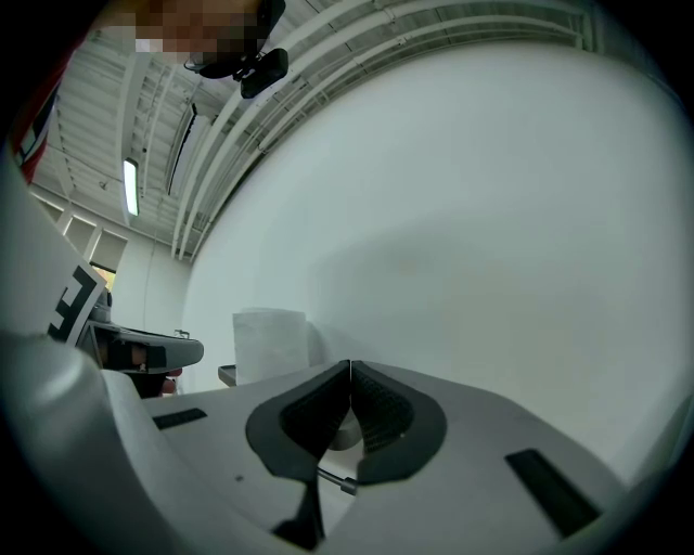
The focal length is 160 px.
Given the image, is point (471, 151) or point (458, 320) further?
point (471, 151)

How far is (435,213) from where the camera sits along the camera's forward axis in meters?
0.203

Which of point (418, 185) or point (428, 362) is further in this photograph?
point (418, 185)

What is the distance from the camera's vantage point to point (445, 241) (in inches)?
7.30

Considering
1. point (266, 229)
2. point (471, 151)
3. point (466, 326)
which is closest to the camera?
point (466, 326)

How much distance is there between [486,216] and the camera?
162mm

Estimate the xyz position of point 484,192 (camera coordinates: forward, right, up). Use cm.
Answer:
(16.9, 18.2, 11.7)

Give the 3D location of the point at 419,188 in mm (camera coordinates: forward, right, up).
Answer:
(229, 110, 144)

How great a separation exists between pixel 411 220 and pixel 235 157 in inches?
74.19

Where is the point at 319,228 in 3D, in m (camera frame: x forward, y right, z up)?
(0.338, -0.064, 0.108)

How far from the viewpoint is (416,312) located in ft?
0.591

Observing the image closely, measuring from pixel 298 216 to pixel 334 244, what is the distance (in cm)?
19.2

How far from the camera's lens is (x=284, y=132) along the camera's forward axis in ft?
3.600

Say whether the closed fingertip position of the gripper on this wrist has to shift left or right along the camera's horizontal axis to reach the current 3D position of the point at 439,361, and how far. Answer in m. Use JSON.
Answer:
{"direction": "right", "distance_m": 0.102}

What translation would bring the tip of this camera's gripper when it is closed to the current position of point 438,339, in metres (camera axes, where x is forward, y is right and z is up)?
(0.051, 0.103, -0.013)

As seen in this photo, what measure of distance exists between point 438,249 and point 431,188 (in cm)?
10.8

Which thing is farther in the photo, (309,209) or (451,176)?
(309,209)

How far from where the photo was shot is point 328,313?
0.829ft

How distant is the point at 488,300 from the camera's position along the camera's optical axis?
0.460ft

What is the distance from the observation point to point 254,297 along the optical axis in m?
0.425

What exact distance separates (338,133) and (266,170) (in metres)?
0.771

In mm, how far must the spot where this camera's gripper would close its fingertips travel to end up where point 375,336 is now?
103

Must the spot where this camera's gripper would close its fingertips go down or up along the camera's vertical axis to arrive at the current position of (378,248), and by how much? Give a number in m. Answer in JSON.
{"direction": "up", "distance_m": 0.097}

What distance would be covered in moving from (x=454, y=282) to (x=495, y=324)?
0.204 feet

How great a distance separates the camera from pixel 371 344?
19.9 cm

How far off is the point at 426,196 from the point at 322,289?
22.3 cm

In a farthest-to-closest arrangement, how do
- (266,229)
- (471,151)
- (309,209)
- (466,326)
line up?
(266,229), (309,209), (471,151), (466,326)
